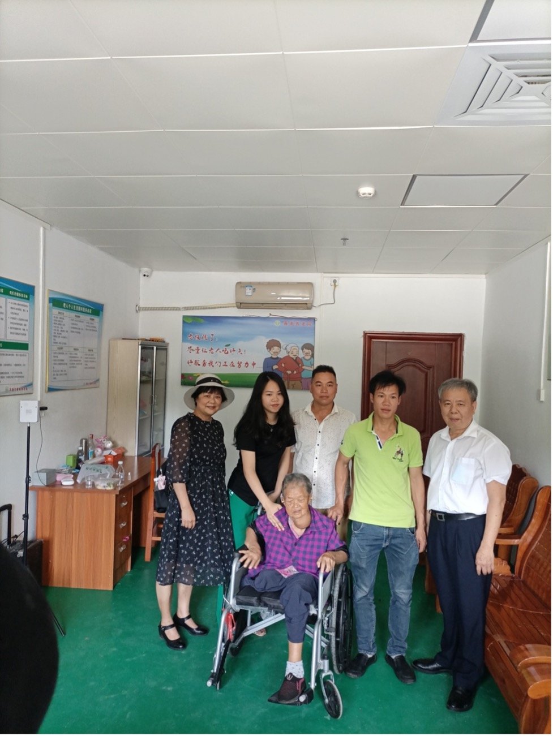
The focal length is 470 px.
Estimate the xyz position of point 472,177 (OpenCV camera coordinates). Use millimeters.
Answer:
(944, -919, 2270)

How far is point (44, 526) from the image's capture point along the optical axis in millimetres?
3213

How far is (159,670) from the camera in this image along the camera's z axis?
235 cm

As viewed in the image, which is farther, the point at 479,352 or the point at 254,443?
the point at 479,352

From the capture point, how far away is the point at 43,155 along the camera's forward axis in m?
2.20

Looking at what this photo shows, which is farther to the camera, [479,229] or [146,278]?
[146,278]

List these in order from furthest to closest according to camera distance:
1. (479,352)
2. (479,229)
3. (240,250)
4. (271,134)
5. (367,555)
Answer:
1. (479,352)
2. (240,250)
3. (479,229)
4. (367,555)
5. (271,134)

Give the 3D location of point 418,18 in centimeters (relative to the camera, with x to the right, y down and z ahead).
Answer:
(37, -92, 124)

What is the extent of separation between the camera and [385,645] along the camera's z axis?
8.77 feet

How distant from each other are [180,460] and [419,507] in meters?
1.25

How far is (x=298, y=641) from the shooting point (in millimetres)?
2084

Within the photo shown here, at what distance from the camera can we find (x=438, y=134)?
1.85 meters

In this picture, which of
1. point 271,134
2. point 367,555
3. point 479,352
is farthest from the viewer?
point 479,352

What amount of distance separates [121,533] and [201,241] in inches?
88.1

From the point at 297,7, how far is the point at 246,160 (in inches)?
38.0

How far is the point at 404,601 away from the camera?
234cm

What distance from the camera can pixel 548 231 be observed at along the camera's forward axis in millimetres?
3094

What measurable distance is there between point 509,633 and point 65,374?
3218 mm

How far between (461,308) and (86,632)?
4085mm

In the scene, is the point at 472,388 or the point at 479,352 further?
the point at 479,352

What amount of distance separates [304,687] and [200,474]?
3.68ft

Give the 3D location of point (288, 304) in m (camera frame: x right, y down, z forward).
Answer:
(0.12, -0.63, 4.67)

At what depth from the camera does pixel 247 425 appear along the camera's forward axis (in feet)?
8.23
